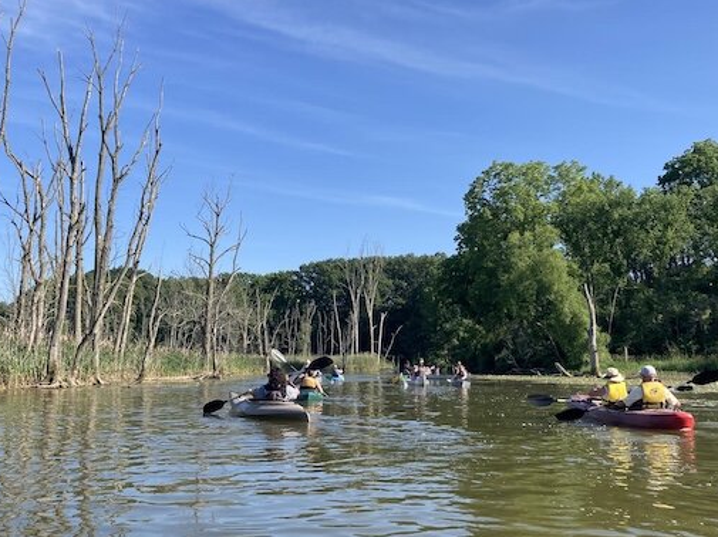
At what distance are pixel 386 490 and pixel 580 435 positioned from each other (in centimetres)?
650

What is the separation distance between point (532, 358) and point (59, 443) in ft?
123

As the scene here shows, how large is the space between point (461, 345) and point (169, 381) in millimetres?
20935

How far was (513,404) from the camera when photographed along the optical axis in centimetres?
2125

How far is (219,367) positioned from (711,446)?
29894 millimetres

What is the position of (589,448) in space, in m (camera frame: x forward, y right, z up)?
(12.06, 3.56, -2.77)

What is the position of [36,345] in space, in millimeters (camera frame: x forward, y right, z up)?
(26191, -10587, -2531)

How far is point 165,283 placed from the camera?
2959 inches

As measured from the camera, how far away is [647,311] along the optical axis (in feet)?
150

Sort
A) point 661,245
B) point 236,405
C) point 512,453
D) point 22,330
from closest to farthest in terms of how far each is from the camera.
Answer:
point 512,453
point 236,405
point 22,330
point 661,245

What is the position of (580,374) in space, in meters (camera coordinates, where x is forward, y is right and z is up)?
(40.75, 11.62, -5.54)

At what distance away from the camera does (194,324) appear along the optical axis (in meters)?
63.0

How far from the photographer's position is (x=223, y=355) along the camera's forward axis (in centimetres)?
4278

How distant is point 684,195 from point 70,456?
42731 millimetres

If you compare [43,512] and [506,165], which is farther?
[506,165]

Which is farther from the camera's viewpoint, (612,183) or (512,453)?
(612,183)

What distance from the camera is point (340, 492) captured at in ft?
27.6

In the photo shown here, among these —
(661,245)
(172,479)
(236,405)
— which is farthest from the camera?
(661,245)

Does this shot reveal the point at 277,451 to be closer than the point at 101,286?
Yes

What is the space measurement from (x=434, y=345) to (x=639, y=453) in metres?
42.4

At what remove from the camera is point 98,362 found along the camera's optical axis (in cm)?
2886

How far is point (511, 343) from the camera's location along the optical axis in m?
46.9

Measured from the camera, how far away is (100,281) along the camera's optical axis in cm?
3042
